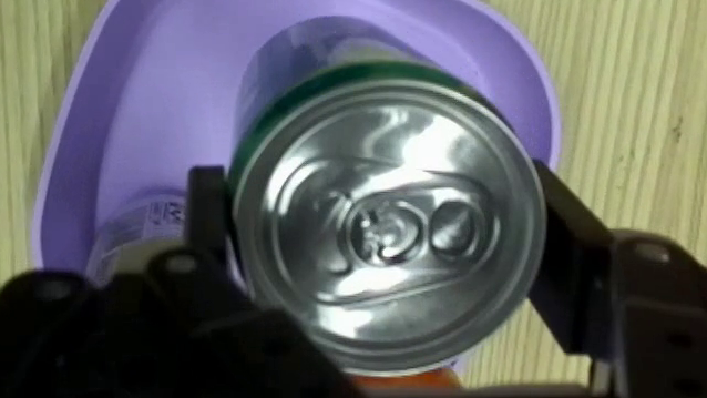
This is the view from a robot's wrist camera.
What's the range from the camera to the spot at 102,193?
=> Roughly 0.320 m
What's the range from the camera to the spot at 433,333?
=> Roughly 0.158 m
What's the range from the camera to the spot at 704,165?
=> Roughly 0.375 m
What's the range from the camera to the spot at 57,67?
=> Roughly 0.303 m
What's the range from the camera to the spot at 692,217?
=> Roughly 0.381 m
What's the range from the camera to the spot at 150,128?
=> Roughly 0.318 m
